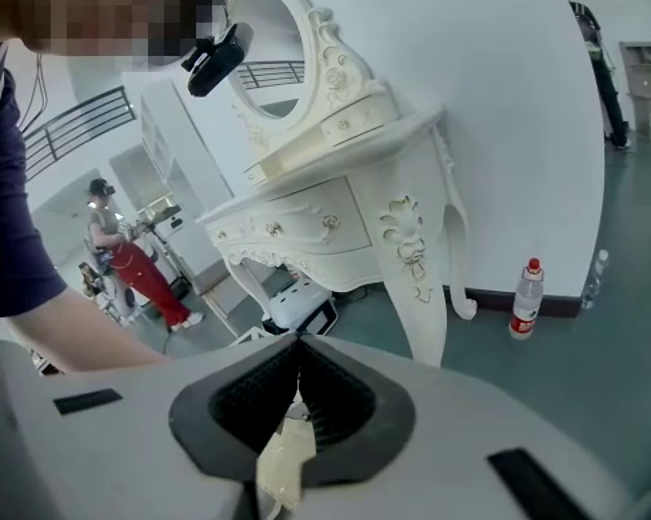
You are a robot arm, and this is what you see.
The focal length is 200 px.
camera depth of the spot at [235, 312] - 143.4 cm
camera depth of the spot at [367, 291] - 107.0 cm
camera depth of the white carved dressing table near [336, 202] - 27.9 cm
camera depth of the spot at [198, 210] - 167.1 cm
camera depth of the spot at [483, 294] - 65.9 cm
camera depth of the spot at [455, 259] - 57.8 cm
